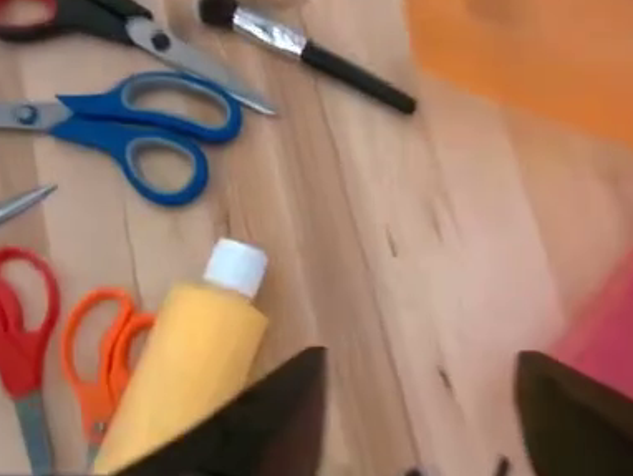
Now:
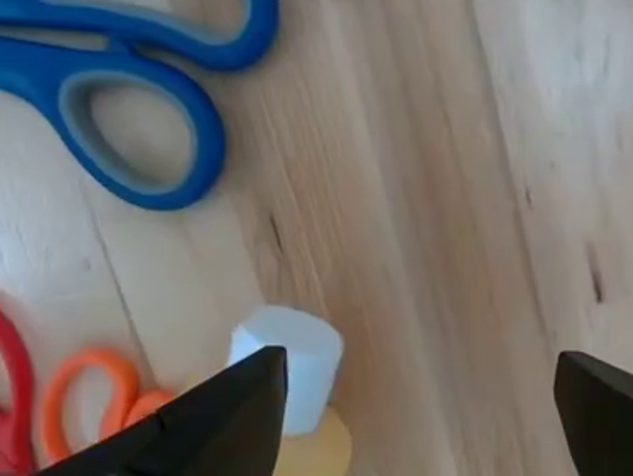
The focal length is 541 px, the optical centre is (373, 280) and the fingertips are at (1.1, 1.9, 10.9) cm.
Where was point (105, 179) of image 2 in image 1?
[141, 187]
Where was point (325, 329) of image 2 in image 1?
[258, 251]
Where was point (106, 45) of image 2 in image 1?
[153, 128]
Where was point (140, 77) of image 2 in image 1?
[170, 141]
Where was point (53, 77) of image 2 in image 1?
[124, 139]
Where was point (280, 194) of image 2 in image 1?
[232, 203]
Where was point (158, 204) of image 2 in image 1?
[168, 200]
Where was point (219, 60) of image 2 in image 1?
[211, 136]
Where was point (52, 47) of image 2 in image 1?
[126, 126]
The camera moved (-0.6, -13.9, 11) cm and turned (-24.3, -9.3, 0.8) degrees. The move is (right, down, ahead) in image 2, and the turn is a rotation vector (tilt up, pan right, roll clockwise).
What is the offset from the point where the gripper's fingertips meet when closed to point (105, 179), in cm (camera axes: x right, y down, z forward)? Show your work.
In image 1: (141, 187)
Lens distortion: small
Without the rotation = (141, 187) rotated by (24.3, 9.3, -0.8) degrees = (206, -68)
Disparity in y = -68 − 179 = -247 px
Pixels from centre = -68 − 280 = -348 px
Depth = (focal length × move down − pixels from centre × move ahead) / disparity = (541 × (-13.9) − (-348) × 11) / (-247) = (-7519.9 − (-3828)) / (-247) = -3691.9 / (-247) = 14.9 cm
Right of the camera = (x − centre x) × depth / focal length = (105 − 373) × 14.9 / 541 = -7.4 cm
Down from the camera = (y − centre y) × depth / focal length = (179 − 280) × 14.9 / 541 = -2.8 cm
Offset = (right, down, depth) − fingertips = (-7.4, -2.8, 14.9) − (1.1, 1.9, 10.9) = (-8.5, -4.7, 4.0) cm
Between the fingers? no
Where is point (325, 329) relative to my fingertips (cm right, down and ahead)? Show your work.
In image 1: (258, 251)
Lens distortion: small
Without the rotation = (258, 251) rotated by (24.3, 9.3, -0.8) degrees = (338, 4)
Disparity in y = 4 − 329 = -325 px
Pixels from centre = 4 − 280 = -276 px
Depth = (focal length × move down − pixels from centre × move ahead) / disparity = (541 × (-13.9) − (-276) × 11) / (-325) = (-7519.9 − (-3036)) / (-325) = -4483.9 / (-325) = 13.8 cm
Right of the camera = (x − centre x) × depth / focal length = (325 − 373) × 13.8 / 541 = -1.2 cm
Down from the camera = (y − centre y) × depth / focal length = (329 − 280) × 13.8 / 541 = 1.2 cm
Offset = (right, down, depth) − fingertips = (-1.2, 1.2, 13.8) − (1.1, 1.9, 10.9) = (-2.3, -0.7, 2.9) cm
Between the fingers? no
